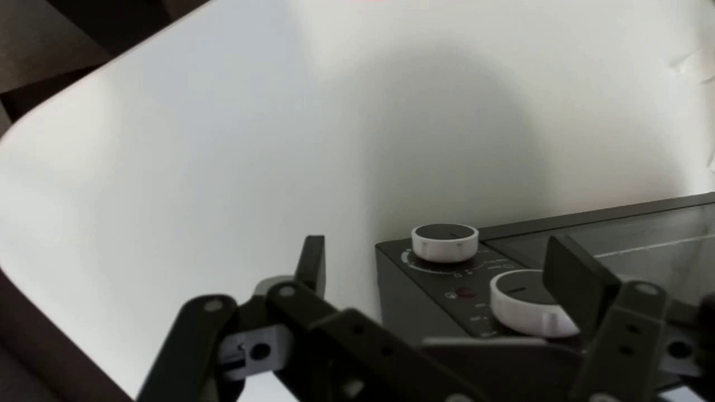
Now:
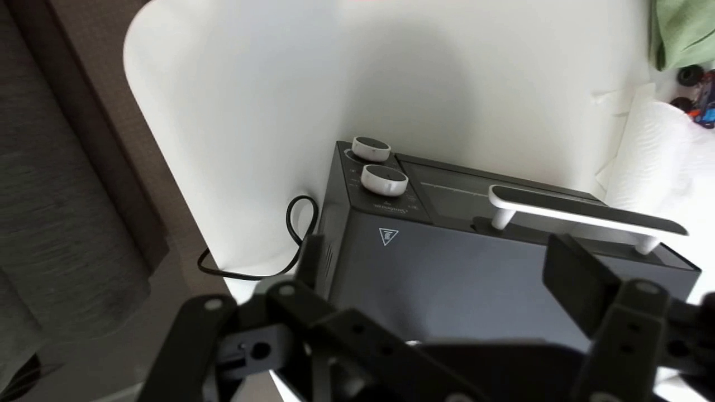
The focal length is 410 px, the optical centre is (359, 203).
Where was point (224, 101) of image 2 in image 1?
[180, 247]
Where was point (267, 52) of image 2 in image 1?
[226, 150]
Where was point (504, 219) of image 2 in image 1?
out of view
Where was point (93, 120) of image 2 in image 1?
[18, 312]
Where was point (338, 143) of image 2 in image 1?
[381, 246]
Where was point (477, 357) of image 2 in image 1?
on the gripper
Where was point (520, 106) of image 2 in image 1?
[593, 110]
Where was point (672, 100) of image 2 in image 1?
out of view
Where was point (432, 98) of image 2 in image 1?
[480, 137]
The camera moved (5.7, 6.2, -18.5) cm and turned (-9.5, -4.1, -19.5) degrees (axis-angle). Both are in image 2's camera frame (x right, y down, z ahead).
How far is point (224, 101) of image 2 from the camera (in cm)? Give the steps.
In image 1: (180, 247)
Lens distortion: small
Without the rotation = (180, 247) rotated by (9.5, 4.1, 19.5) degrees = (219, 124)
Disparity in y = 124 - 101 = 23 px
Pixels from centre = 124 - 203 = -79 px
Depth = (focal length * move down - pixels from centre * move ahead) / disparity = (410 * 6.2 - (-79) * (-18.5)) / 23 = (2542 - 1461.5) / 23 = 1080.5 / 23 = 47.0 cm
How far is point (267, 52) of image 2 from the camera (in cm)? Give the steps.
In image 1: (226, 150)
Lens distortion: small
Without the rotation = (226, 150) rotated by (9.5, 4.1, 19.5) degrees = (290, 43)
Disparity in x = 290 - 267 = 23 px
Pixels from centre = 290 - 359 = -69 px
Depth = (focal length * move right - pixels from centre * move ahead) / disparity = (410 * 5.7 - (-69) * (-18.5)) / 23 = (2337 - 1276.5) / 23 = 1060.5 / 23 = 46.1 cm
